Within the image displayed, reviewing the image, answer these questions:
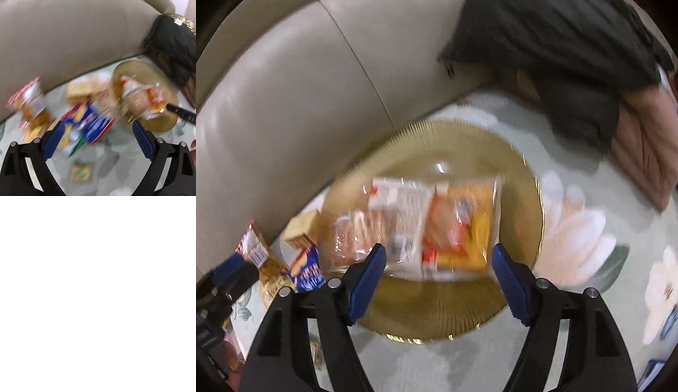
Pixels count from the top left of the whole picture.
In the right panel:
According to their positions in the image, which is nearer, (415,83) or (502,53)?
(502,53)

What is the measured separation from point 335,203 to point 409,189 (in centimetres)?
10.4

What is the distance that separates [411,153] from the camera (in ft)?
0.832

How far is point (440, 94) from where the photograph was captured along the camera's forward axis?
1.045 ft

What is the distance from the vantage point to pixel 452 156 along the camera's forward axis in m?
0.241

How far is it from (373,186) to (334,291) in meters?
0.195

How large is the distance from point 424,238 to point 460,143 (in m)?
0.130

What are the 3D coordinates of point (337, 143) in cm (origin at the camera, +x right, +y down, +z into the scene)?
(-16.8, -9.3, 26.8)

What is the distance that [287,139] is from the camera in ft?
0.676

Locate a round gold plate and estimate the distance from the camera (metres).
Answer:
(467,145), 0.231 metres

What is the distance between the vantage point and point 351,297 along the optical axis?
0.066 metres

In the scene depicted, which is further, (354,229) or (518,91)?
(518,91)

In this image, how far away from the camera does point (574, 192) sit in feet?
0.745

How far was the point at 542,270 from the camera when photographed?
0.623 feet

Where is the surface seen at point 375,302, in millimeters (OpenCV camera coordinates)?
(-64, 108, 163)

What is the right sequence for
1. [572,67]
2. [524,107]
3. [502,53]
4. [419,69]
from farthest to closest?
1. [524,107]
2. [419,69]
3. [502,53]
4. [572,67]

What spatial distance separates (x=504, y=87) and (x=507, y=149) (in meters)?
0.271

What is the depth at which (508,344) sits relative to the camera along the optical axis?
15.4 centimetres
